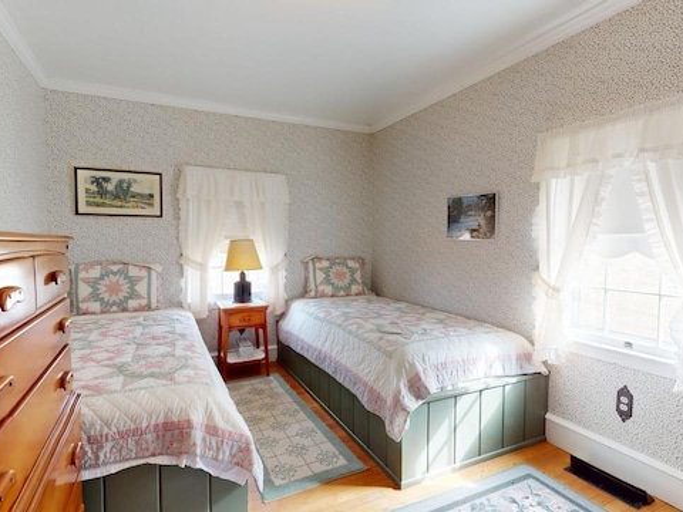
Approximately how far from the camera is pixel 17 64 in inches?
96.0

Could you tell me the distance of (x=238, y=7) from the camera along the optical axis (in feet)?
6.92

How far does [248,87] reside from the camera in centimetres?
317

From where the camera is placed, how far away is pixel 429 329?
2.51 meters

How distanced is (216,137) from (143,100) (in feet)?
2.26

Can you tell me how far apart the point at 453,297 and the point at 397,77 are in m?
1.86

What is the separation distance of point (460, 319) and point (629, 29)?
6.48 ft

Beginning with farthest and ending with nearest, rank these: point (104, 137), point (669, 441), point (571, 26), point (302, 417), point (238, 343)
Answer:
point (238, 343)
point (104, 137)
point (302, 417)
point (571, 26)
point (669, 441)

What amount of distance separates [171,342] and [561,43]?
299 centimetres

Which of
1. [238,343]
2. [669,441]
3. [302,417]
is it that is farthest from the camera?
[238,343]

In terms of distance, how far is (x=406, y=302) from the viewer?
3708 millimetres

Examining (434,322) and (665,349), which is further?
(434,322)

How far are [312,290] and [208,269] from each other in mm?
1063

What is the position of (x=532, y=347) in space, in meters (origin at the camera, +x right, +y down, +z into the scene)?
(1.21, 0.59, 2.42)

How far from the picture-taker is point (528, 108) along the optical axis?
252 cm

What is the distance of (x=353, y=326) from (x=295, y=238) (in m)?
1.60

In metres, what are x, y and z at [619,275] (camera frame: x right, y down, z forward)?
(1.57, 0.11, 2.17)

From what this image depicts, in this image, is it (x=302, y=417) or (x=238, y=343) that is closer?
(x=302, y=417)

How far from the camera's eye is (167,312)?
3119mm

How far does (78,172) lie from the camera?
3.12 metres

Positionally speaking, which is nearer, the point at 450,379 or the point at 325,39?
the point at 450,379

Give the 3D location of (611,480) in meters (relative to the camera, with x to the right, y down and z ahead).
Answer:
(1.42, 1.18, 2.02)

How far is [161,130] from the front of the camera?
133 inches
